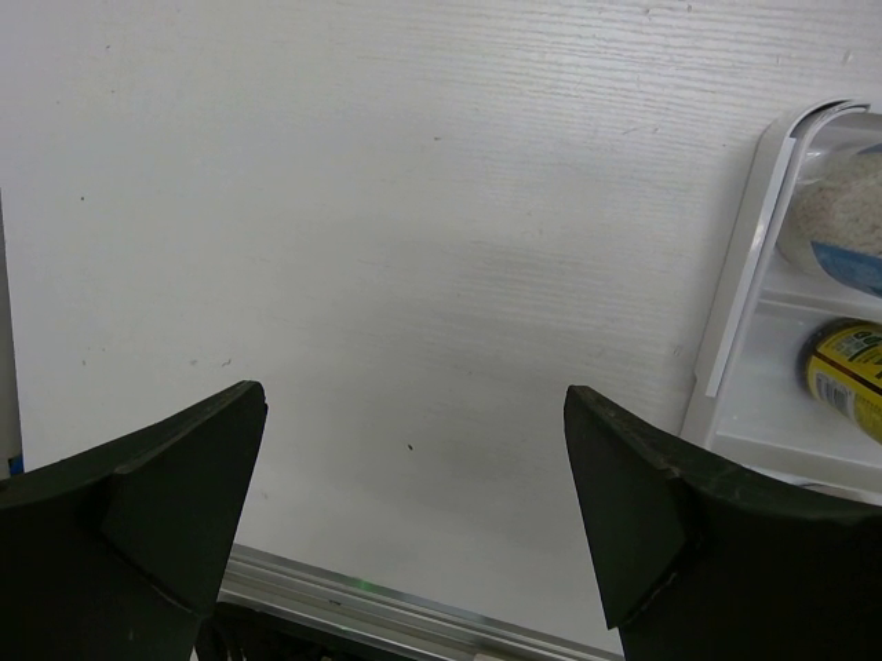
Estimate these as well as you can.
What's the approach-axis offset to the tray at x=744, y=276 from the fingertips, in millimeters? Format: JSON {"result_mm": 89}
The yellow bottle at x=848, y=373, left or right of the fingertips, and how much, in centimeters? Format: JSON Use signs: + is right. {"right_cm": 18.1}
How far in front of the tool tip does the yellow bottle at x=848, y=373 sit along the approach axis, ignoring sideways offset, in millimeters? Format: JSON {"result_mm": 50}
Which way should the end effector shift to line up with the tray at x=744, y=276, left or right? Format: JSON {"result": "right"}
